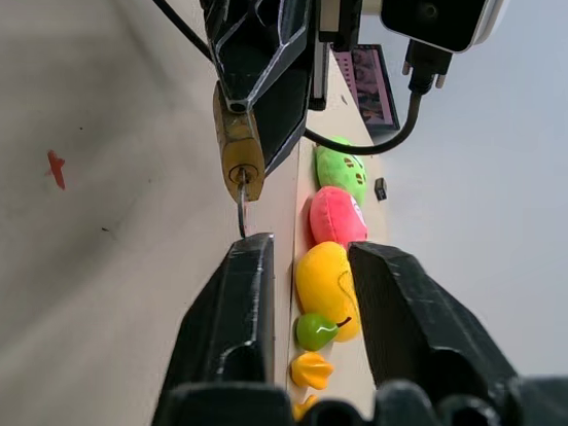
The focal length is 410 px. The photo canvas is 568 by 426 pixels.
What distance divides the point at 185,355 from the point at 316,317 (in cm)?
27.3

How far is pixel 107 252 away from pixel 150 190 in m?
0.046

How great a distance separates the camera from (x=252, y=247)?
88 millimetres

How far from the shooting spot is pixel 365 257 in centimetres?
9.1

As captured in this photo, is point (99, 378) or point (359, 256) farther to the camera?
point (99, 378)

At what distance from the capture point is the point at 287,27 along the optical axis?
10.2cm

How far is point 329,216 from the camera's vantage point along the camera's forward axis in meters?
0.385

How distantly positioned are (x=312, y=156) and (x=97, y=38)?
312 millimetres

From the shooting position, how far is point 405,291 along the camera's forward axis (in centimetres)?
7.1

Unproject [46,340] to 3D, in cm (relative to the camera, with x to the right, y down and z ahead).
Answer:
(-8.6, 4.6, 14.5)

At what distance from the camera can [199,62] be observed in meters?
0.283

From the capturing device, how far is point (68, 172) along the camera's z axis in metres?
0.170

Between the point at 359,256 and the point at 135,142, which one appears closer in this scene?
the point at 359,256

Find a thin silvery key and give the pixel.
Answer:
(242,210)

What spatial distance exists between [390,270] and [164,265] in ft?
0.519

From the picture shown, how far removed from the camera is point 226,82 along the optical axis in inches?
3.71

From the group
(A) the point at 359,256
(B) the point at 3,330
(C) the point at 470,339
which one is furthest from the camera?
(B) the point at 3,330

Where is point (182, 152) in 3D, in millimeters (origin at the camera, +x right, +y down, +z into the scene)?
(-61, -37, 248)
